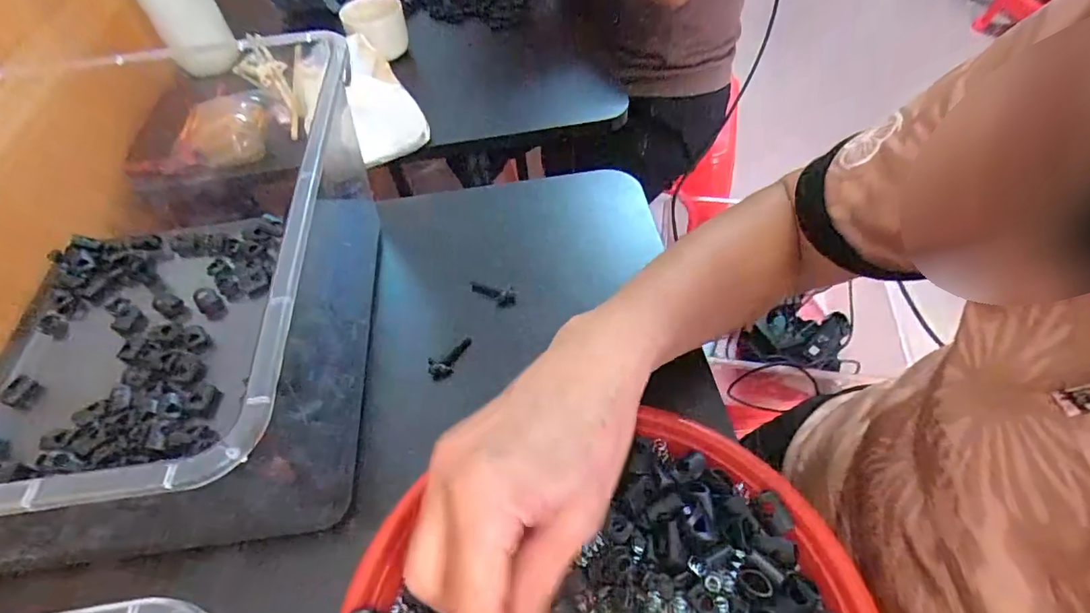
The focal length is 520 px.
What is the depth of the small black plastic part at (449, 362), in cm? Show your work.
Opposite edges: (427, 370), (471, 344)
Physical size ~ 3.4 cm
Size in the image = sqrt((471 - 427)**2 + (370 - 344)**2) = 51 px
Depth = focal length * physical size / size in the image = 520 * 3.4 / 51 = 34.7 cm
